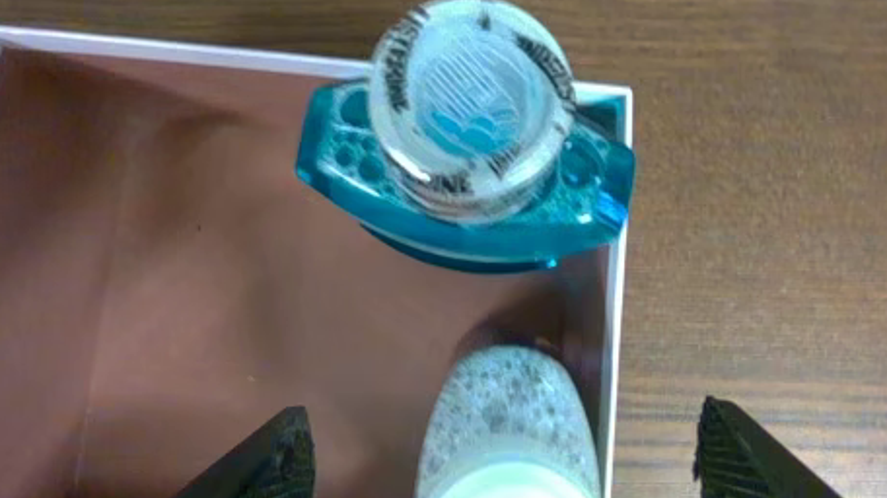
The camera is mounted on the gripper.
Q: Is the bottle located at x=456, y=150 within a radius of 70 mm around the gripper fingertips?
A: yes
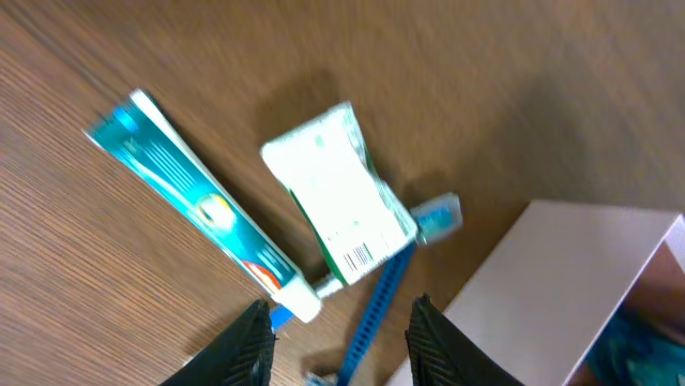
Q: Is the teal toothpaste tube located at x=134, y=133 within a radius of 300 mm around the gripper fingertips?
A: yes
